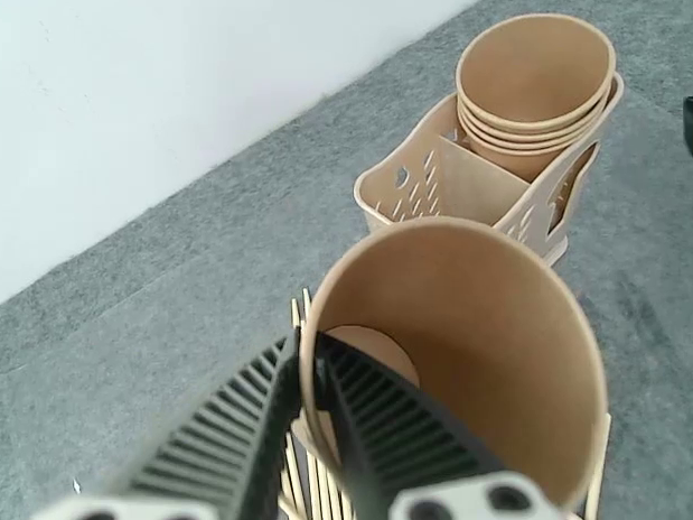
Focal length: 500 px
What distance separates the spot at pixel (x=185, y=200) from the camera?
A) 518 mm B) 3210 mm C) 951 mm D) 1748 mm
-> A) 518 mm
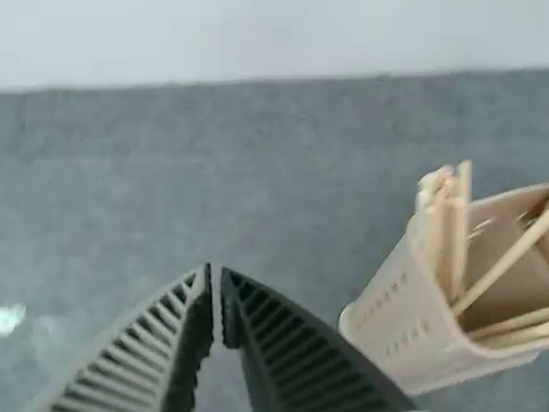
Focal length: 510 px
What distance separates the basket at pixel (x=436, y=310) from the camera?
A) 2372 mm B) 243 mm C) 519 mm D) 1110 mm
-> B) 243 mm
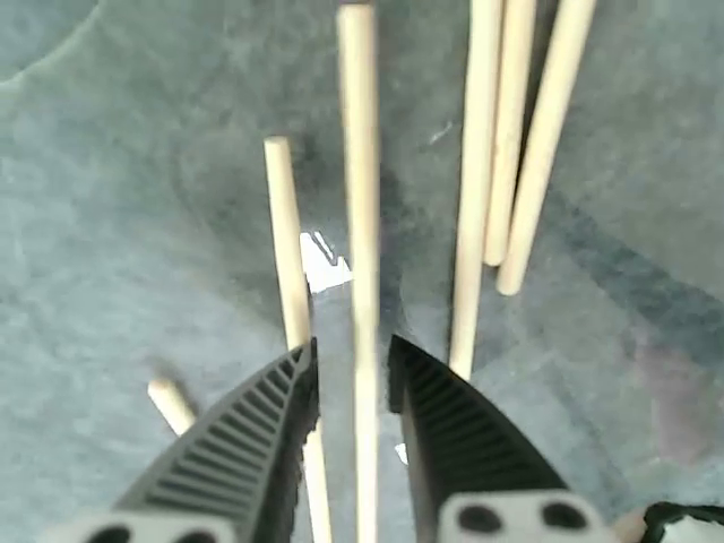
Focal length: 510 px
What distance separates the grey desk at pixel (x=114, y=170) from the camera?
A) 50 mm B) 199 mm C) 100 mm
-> C) 100 mm
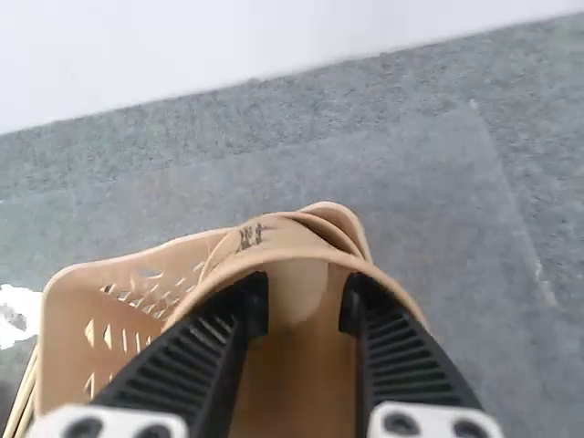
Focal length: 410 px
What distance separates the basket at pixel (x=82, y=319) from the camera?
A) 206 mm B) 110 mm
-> A) 206 mm
